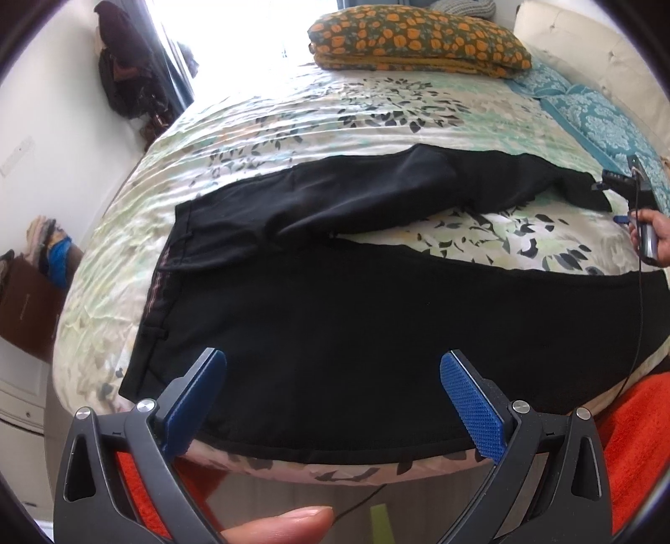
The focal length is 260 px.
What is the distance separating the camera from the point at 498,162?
0.393m

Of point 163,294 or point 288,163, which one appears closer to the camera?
point 163,294

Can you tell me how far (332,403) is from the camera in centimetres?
21.4

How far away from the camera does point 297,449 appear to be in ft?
0.638

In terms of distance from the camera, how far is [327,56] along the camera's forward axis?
0.743 meters

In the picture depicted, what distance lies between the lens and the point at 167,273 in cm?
32.5

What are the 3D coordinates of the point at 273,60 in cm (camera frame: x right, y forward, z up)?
(-35.1, 112.3, 130.4)

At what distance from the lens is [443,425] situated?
0.194 metres

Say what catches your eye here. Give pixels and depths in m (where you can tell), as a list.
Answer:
- cream headboard (594, 58)
- brown cabinet (25, 309)
- floral leaf-print sheet (335, 121): 0.520 m
- orange-patterned pillow (418, 45)

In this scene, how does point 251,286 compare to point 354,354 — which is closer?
point 354,354

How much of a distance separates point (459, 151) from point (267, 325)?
1.520 ft

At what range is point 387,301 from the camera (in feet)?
0.843

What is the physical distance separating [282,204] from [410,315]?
0.230 meters

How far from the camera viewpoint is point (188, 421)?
7.0 cm

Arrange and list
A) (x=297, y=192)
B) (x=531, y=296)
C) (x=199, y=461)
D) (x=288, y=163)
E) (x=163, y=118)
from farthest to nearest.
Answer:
(x=163, y=118) > (x=288, y=163) > (x=297, y=192) > (x=531, y=296) > (x=199, y=461)

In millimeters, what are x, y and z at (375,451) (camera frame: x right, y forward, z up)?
(39, 190, -155)

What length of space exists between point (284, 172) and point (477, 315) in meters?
0.369

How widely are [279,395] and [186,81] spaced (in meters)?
3.046
